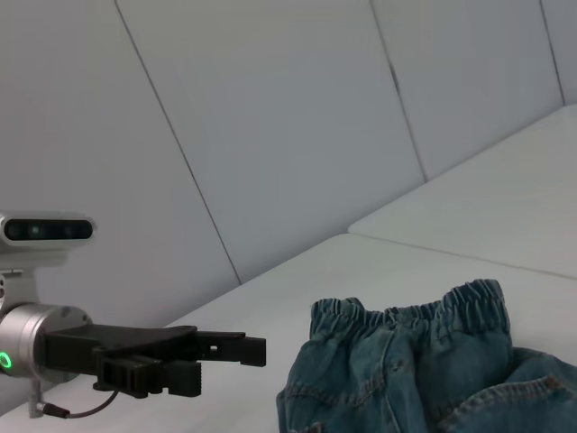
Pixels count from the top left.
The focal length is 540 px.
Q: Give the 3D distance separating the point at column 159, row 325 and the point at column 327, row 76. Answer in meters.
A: 0.484
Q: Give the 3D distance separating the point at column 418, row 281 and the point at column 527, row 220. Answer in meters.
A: 0.172
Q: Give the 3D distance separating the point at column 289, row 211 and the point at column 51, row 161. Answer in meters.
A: 0.368
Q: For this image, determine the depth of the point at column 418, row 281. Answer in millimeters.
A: 658
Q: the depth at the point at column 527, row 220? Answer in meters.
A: 0.702
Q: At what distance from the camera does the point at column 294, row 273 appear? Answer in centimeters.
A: 83.4
